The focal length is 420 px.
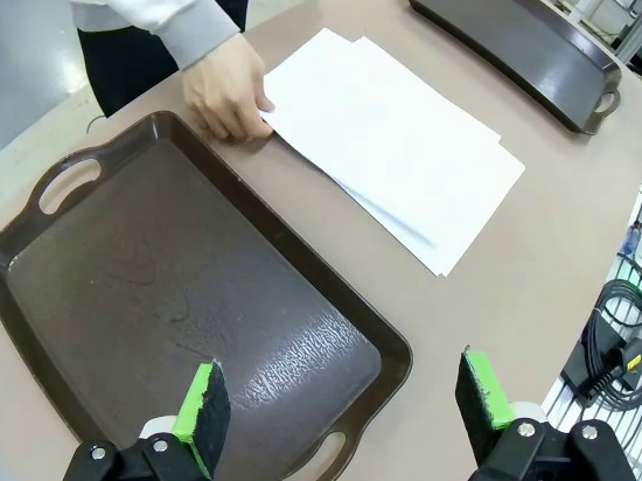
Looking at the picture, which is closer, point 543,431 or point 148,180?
point 543,431

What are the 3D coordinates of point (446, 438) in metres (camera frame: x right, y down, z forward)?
(0.124, 0.198, 0.378)

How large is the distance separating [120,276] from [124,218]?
63 mm

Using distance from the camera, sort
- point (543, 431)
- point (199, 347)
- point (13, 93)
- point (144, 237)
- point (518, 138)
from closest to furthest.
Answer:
point (543, 431)
point (199, 347)
point (144, 237)
point (518, 138)
point (13, 93)

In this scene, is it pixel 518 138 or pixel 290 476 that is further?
pixel 518 138

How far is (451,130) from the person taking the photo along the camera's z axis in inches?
20.56

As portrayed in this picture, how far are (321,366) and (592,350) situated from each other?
47.9 centimetres

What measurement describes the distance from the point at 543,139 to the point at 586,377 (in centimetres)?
38.2

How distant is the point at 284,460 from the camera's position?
34.8cm

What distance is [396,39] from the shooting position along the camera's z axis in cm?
57.8

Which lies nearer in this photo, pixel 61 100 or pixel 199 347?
pixel 199 347

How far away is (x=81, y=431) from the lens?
31.4 centimetres

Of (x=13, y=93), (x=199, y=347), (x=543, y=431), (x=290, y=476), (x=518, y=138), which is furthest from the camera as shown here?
(x=13, y=93)

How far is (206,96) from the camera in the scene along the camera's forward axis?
40.4 cm

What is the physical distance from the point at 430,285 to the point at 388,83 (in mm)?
279

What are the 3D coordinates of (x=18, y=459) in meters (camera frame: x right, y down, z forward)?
(-0.308, 0.221, 0.306)

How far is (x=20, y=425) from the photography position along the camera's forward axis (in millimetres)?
321

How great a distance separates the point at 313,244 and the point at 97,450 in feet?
1.18

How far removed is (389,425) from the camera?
0.38 m

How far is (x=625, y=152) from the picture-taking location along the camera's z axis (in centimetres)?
57.5

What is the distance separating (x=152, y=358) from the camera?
1.202 ft

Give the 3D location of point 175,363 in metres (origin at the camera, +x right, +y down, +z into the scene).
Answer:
(-0.136, 0.115, 0.368)

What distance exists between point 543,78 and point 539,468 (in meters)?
0.68
